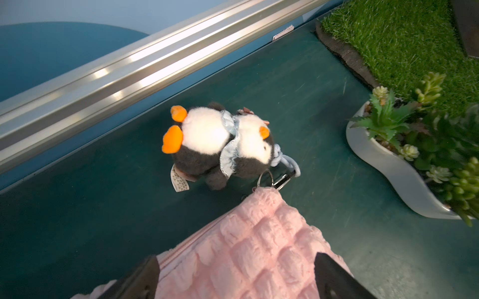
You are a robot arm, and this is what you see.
the metal rail above/below tool axis (wrist cam) (m) ... 0.054 up
the metal rail along-axis distance ahead of gripper (m) ... 0.090
fingertip-to-plush penguin decoration distance (m) ... 0.093
left or right from the fingertips to the metal rail ... left
